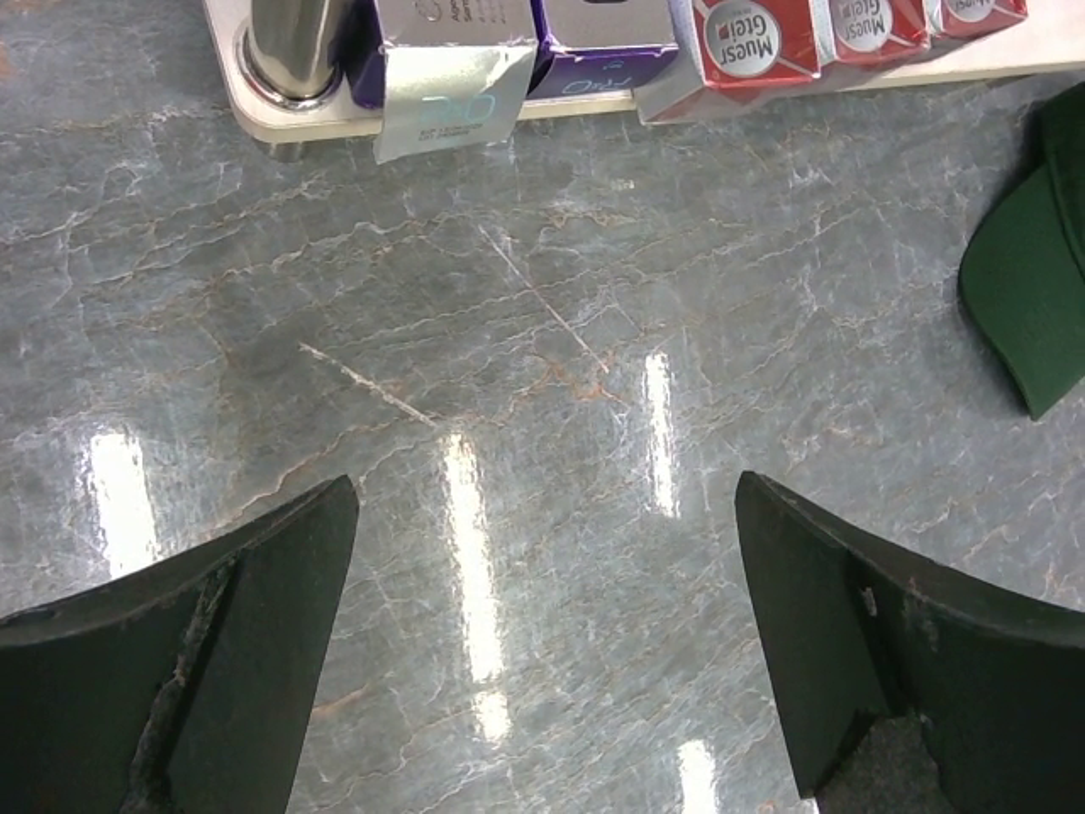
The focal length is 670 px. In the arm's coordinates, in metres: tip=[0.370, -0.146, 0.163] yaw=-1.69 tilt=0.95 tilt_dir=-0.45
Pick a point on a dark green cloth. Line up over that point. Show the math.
Dark green cloth: pixel (1023, 267)
Where the gripper would land: (403, 454)
Offset right in the picture: about 0.395 m
Offset up in the picture: about 0.110 m
Picture right, in the arm's axes = (cos(yaw), sin(yaw)) = (cos(-1.69), sin(-1.69)) = (-0.119, -0.993)
Picture up, in the arm's axes = (-sin(yaw), cos(yaw)) = (0.993, -0.119)
Move = offset right * picture right + offset up * picture up = 0.395 * (-0.119, -0.993) + 0.110 * (0.993, -0.119) = (0.062, -0.405) m
Goal = tip + move = (0.370, -0.146) + (0.062, -0.405) = (0.432, -0.551) m
Distance to move = sqrt(0.062^2 + (-0.405)^2) = 0.410 m
Already lined up (within 0.02 m)? 0.410 >= 0.02, so no
